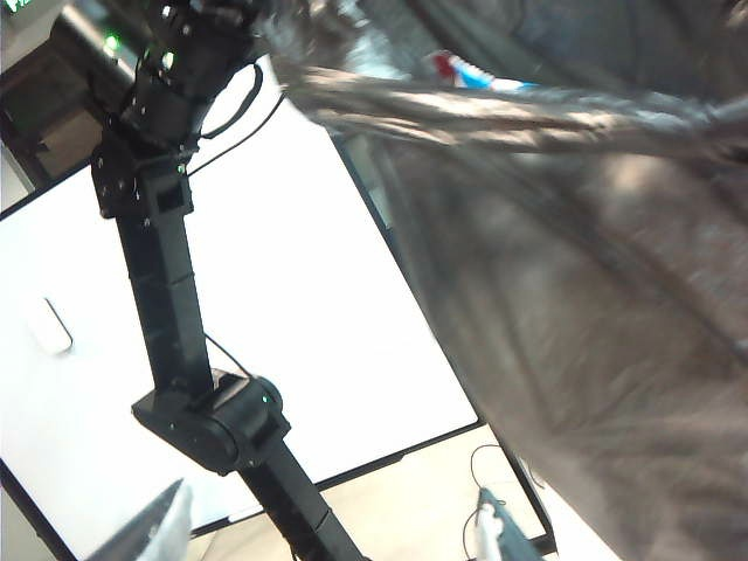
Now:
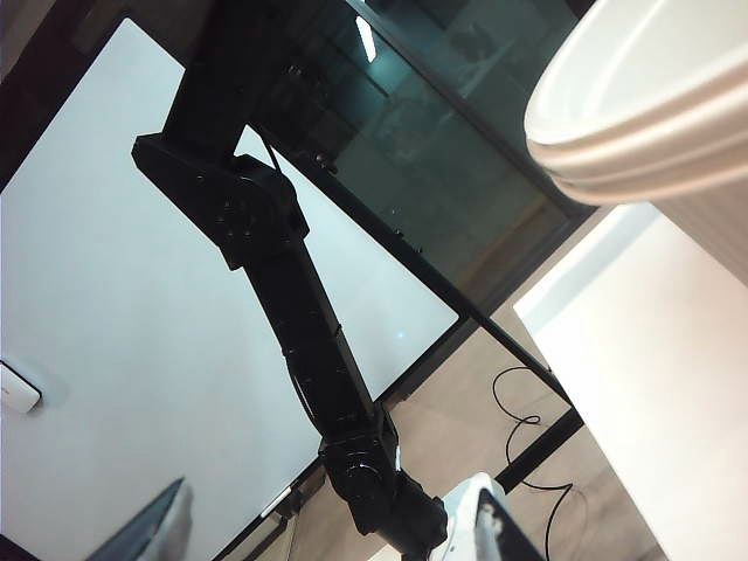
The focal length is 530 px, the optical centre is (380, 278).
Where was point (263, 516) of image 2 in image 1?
[231, 520]
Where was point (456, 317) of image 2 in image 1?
[475, 419]
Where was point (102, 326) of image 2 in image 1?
hidden
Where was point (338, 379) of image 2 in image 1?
moved
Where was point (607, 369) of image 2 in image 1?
out of view
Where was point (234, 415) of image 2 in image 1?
hidden
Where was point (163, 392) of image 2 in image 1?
hidden
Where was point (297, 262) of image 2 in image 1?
moved
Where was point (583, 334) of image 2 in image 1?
out of view
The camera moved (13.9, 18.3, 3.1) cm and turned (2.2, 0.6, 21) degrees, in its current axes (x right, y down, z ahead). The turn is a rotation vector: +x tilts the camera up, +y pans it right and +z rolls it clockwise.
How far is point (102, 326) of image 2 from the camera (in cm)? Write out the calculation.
Match in image 1: hidden, so can't triangulate
Estimated depth ≈ 114.2 cm
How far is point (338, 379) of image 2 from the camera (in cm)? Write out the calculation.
Match in image 1: it moved, so can't triangulate
Estimated depth ≈ 45.7 cm
